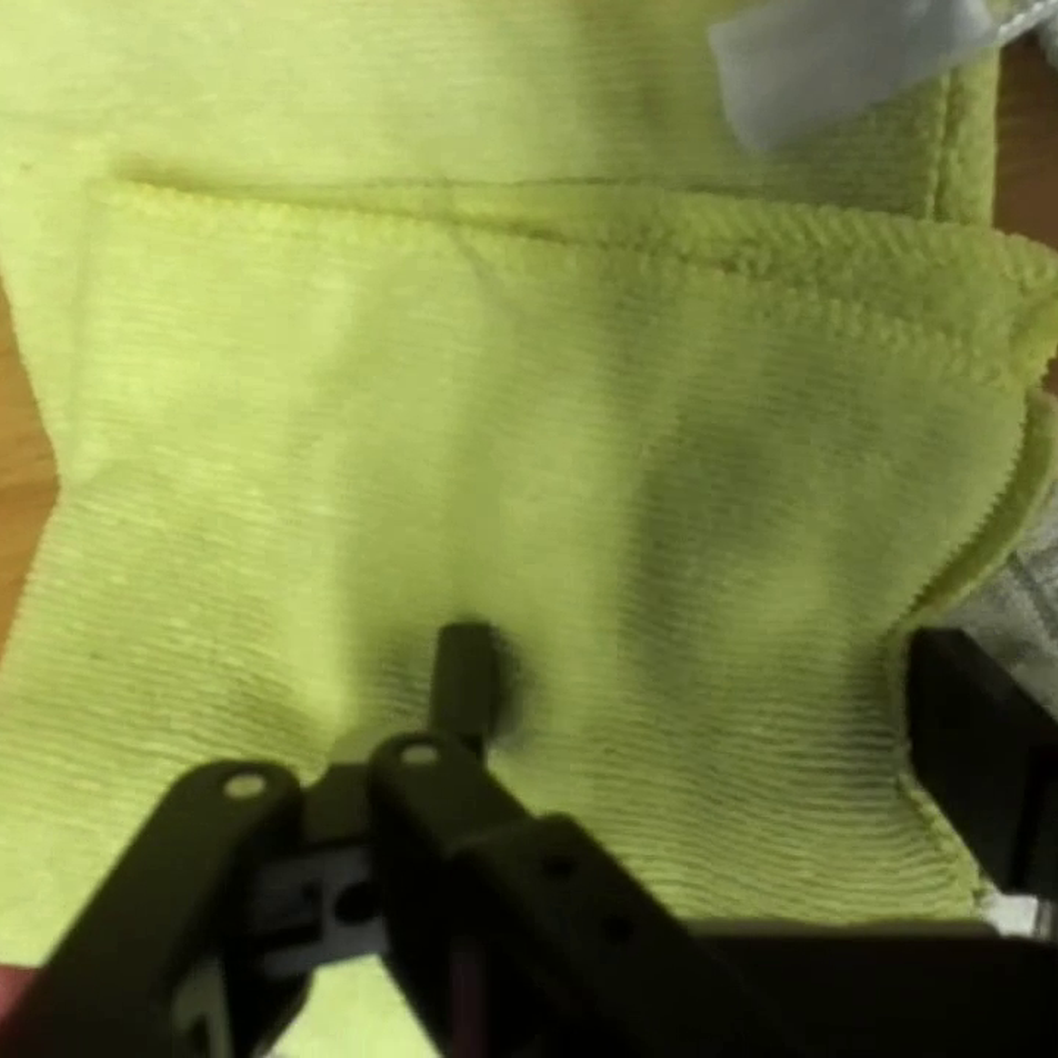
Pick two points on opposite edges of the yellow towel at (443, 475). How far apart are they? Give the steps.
Physical size ≈ 15.5 cm
Opposite edges: (61, 480), (1047, 469)
Size in pixels = √((1047 - 61)² + (480 - 469)²) = 986 px
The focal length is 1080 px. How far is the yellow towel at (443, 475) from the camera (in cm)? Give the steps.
Distance = focal length × physical size / size in pixels = 1080 × 15.5 / 986 = 17.0 cm
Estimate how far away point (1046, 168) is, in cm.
16.3
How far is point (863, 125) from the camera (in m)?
0.150
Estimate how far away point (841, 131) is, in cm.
15.1
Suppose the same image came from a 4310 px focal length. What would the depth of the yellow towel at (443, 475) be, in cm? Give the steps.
Distance = focal length × physical size / size in pixels = 4310 × 15.5 / 986 = 67.8 cm
